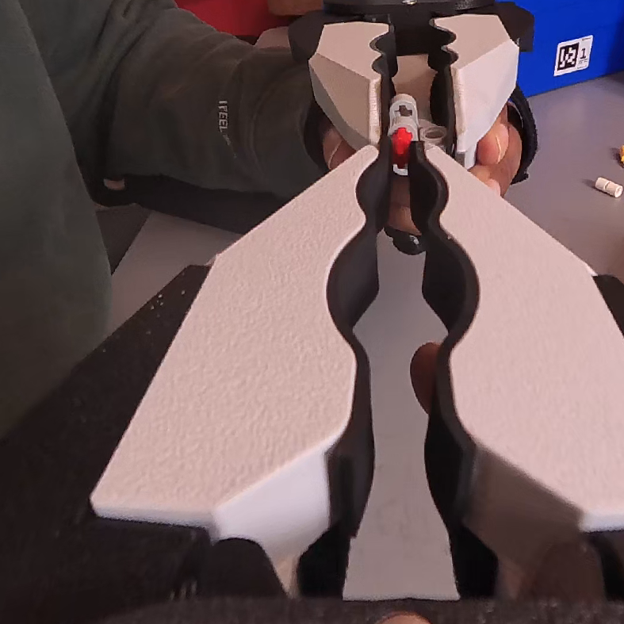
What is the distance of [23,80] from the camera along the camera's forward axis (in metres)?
0.301

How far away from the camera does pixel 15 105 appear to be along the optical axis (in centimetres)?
29.3

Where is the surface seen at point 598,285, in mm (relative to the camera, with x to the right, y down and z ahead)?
(42, -4, 88)

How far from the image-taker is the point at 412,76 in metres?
0.236

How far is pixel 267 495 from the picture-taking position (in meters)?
0.071

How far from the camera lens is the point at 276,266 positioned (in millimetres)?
98

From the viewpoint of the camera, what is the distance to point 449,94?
0.161m

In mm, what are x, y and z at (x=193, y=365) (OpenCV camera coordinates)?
(-14, 6, 85)

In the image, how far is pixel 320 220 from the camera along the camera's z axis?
10.6cm

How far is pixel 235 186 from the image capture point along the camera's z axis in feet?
1.295

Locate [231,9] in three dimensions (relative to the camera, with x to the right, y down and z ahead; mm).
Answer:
(-113, -431, 871)

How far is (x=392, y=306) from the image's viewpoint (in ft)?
1.077
